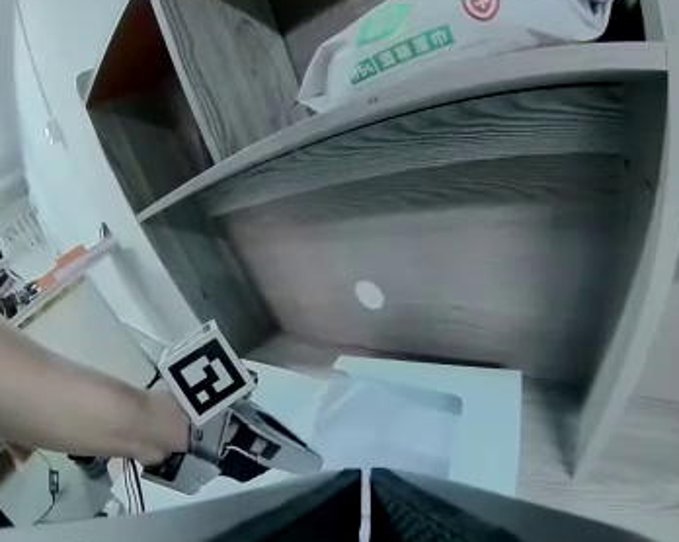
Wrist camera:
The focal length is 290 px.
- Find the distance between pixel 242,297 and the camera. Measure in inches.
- 24.2 inches or so.
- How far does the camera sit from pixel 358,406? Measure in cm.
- Its depth is about 38.4 centimeters.
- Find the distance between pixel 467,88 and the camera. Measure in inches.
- Pixel 467,88 sits about 4.9 inches away.
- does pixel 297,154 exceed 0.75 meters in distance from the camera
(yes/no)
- No
